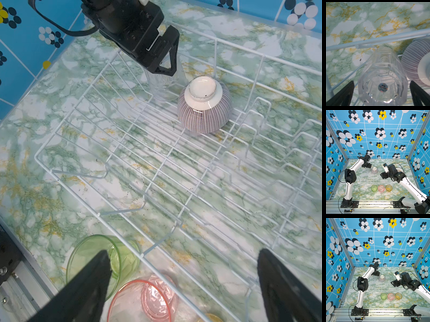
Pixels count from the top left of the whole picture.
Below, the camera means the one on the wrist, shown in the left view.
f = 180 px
jaw alignment to the pink-striped bowl at (204, 112) ... right 4.1 cm; up 1.0 cm
the pink-striped bowl at (204, 112) depth along approach from the jaw tips ... 25.6 cm
